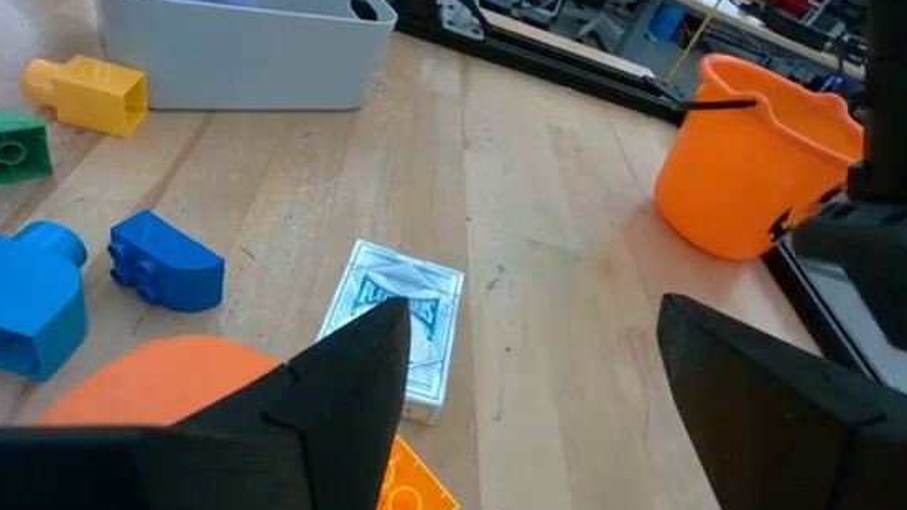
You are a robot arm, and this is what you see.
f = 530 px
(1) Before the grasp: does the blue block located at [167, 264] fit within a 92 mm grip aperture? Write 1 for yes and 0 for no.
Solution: 1
